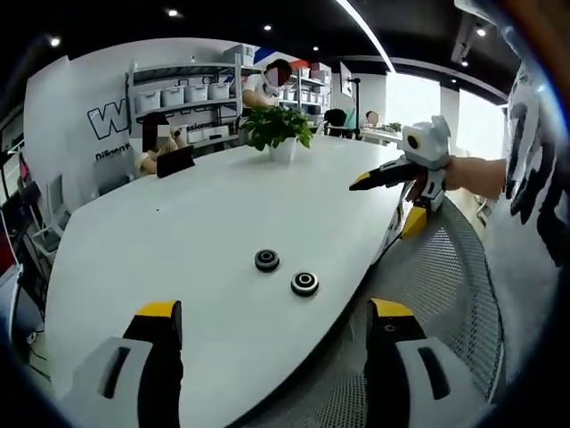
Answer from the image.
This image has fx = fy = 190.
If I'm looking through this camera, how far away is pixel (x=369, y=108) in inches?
159.9 in
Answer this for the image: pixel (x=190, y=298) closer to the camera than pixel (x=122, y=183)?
yes
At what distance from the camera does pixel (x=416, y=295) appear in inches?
6.9 in
